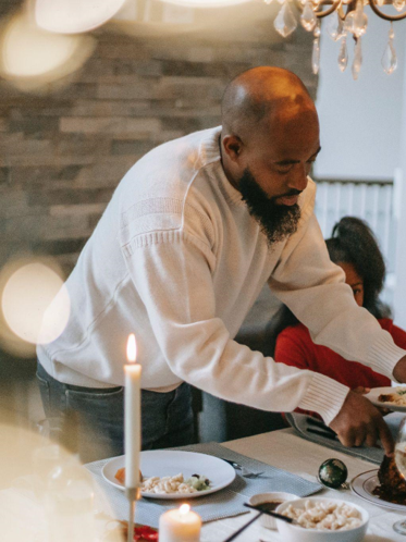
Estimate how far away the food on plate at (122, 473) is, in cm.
148.4
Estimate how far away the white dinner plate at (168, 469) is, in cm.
155.8
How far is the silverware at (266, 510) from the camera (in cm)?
123.6
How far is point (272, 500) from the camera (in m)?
1.370
